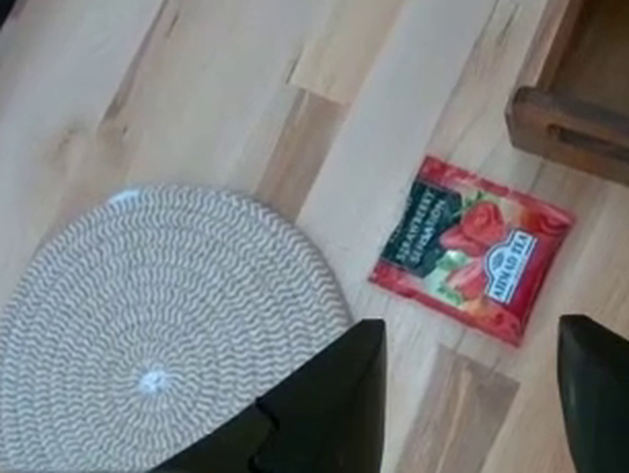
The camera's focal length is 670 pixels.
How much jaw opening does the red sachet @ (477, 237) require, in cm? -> 7.1 centimetres
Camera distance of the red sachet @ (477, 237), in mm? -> 304 millimetres
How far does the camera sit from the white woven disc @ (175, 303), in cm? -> 32.7 centimetres
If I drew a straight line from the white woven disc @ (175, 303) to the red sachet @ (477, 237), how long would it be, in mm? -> 151 millimetres
